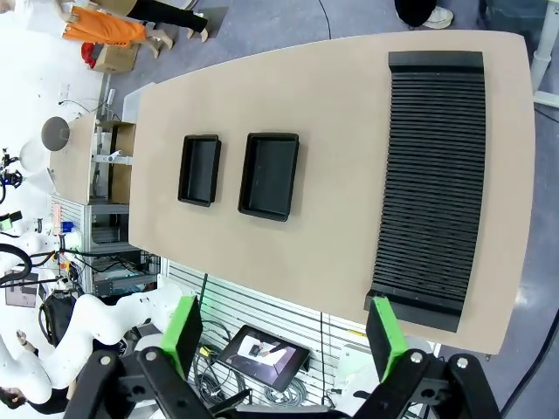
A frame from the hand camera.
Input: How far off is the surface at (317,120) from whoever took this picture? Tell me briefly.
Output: Approximately 25 inches.
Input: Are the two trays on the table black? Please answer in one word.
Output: Yes
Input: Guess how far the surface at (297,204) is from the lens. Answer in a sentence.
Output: I'd say 27 inches.
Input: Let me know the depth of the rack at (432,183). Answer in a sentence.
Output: The rack at (432,183) sits about 19 inches away.
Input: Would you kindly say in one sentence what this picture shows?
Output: The picture shows a robot gripper's view of a tan table with two black trays and a ribbed black rack in a cluttered workspace.
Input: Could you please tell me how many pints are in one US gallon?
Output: Eight pints
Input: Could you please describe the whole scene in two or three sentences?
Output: A light brown table holds two empty black trays and a long black rack with many ridges. The green-tipped fingers of a black gripper reach in from the edge of the view. Around the table are a grey floor, parts of people, cables, a screen and other workshop equipment.
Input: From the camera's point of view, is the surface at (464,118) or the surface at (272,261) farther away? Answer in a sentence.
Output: It would be the surface at (272,261).
